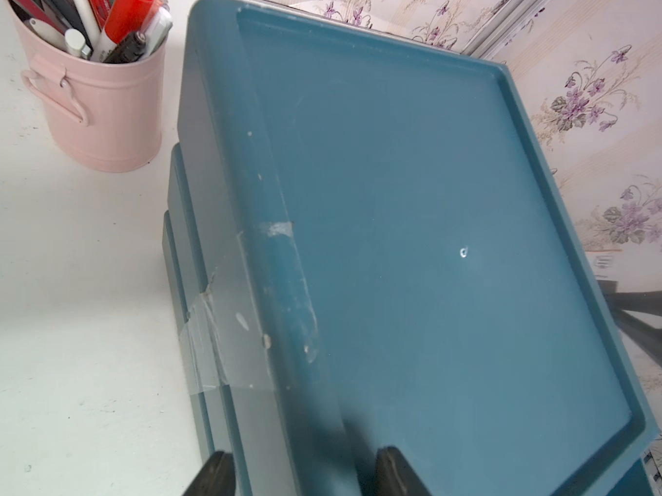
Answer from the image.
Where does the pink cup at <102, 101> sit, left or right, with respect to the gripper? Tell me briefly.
Left.
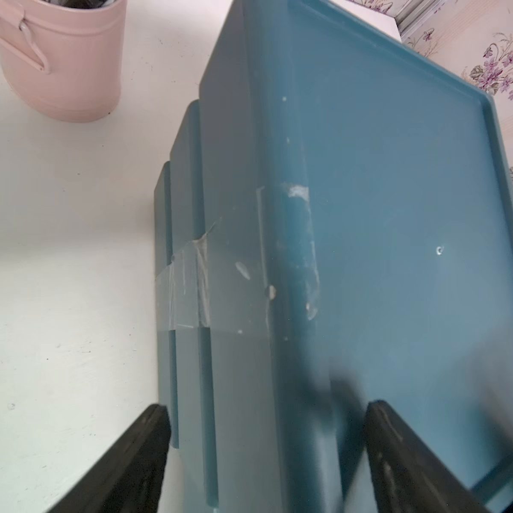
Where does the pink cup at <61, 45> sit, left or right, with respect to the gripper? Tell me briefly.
Left.
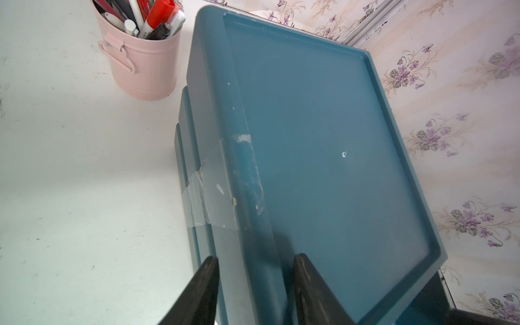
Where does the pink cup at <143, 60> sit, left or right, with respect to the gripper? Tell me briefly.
Left.
